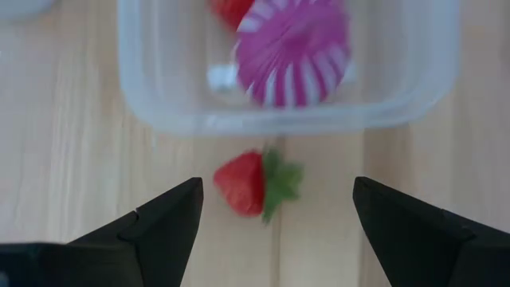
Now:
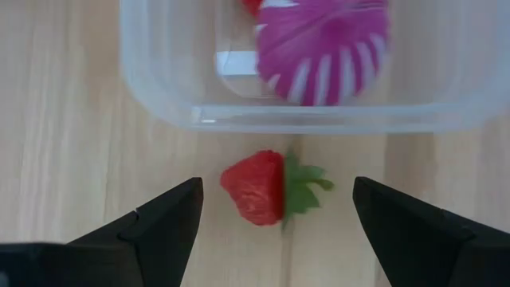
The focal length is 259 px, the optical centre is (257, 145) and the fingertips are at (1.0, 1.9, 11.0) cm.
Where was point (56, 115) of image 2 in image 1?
[76, 124]
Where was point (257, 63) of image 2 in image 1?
[235, 76]
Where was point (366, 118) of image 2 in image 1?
[340, 118]
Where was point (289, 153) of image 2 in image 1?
[271, 152]
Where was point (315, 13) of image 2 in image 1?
[279, 30]
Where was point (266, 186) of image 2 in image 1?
[250, 181]
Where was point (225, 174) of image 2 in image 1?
[216, 173]
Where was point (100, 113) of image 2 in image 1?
[113, 122]
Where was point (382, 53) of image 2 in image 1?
[342, 60]
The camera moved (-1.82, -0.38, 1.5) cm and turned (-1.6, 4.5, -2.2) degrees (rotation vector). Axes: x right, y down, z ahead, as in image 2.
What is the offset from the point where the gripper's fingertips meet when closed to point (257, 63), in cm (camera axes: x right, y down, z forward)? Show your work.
Match in image 1: (235, 76)
Lens distortion: small
Without the rotation = (235, 76) rotated by (1.6, -4.5, 2.2) degrees = (217, 66)
Parallax in x = 217 − 257 = -40 px
Pixels from centre = 217 − 257 = -40 px
Depth = (focal length × move right − pixels from centre × move ahead) ÷ parallax = (259 × (-1.82) − (-40) × 1.5) ÷ (-40) = (-471.38 − (-60)) ÷ (-40) = -411.38 ÷ (-40) = 10.3 cm
Right of the camera = (x − centre x) × depth ÷ focal length = (257 − 257) × 10.3 ÷ 259 = 0.0 cm
Down from the camera = (y − centre y) × depth ÷ focal length = (63 − 145) × 10.3 ÷ 259 = -3.3 cm
Offset = (right, down, depth) − fingertips = (0.0, -3.3, 10.3) − (1.0, 1.9, 11.0) = (-1.0, -5.2, -0.7) cm
Would closing now pinch that exact spot? no
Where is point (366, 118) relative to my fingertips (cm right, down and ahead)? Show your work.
Match in image 1: (340, 118)
Lens distortion: small
Without the rotation = (340, 118) rotated by (1.6, -4.5, 2.2) degrees = (319, 114)
Parallax in x = 319 − 366 = -47 px
Pixels from centre = 319 − 257 = 62 px
Depth = (focal length × move right − pixels from centre × move ahead) ÷ parallax = (259 × (-1.82) − 62 × 1.5) ÷ (-47) = (-471.38 − 93) ÷ (-47) = -564.38 ÷ (-47) = 12.0 cm
Right of the camera = (x − centre x) × depth ÷ focal length = (366 − 257) × 12.0 ÷ 259 = 5.1 cm
Down from the camera = (y − centre y) × depth ÷ focal length = (118 − 145) × 12.0 ÷ 259 = -1.3 cm
Offset = (right, down, depth) − fingertips = (5.1, -1.3, 12.0) − (1.0, 1.9, 11.0) = (4.1, -3.2, 1.0) cm
Would closing now pinch that exact spot? no
